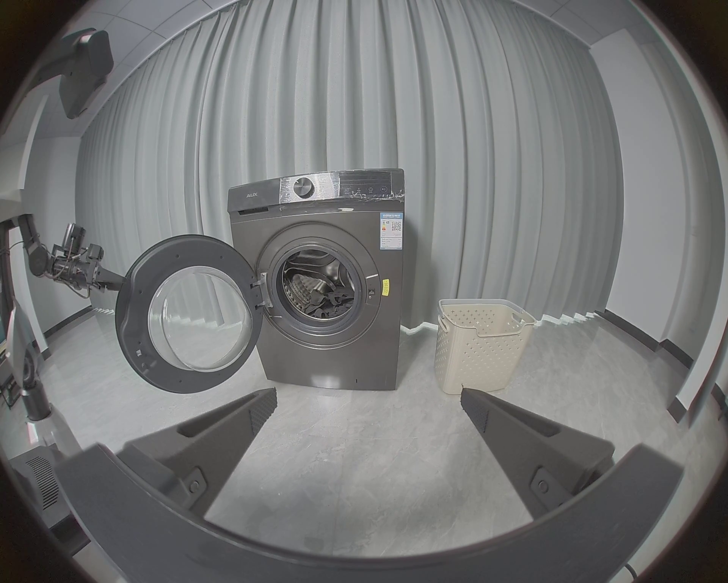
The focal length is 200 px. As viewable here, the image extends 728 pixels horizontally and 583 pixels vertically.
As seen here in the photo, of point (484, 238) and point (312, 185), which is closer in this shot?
point (312, 185)

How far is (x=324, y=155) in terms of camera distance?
97.5 cm

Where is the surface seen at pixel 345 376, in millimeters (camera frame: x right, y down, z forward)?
(-80, 349, 768)

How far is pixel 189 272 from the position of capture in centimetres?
43.4

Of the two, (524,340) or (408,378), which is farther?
(408,378)

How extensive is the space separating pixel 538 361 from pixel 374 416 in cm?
96.6

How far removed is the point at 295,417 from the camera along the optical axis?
0.665 m

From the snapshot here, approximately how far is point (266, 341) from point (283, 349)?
77 millimetres

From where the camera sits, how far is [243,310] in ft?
1.932

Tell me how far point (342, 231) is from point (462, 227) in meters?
0.817

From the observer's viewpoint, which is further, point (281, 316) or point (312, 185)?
point (281, 316)

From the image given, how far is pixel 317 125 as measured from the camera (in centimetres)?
88.2

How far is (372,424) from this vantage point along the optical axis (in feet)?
2.108

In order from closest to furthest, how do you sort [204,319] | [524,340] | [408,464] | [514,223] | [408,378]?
[408,464] < [524,340] < [408,378] < [514,223] < [204,319]

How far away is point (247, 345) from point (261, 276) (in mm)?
245

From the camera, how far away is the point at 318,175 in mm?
524

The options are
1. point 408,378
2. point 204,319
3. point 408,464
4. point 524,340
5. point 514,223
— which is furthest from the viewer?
point 204,319

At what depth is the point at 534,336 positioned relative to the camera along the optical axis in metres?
1.075

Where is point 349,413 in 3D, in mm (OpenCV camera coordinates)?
(-63, 478, 694)

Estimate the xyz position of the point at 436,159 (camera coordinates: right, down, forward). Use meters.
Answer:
(0.402, -0.742, 0.944)

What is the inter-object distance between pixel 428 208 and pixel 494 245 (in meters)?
0.488

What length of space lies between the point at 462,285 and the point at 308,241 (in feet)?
3.259

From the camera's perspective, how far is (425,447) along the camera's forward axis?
21.22 inches
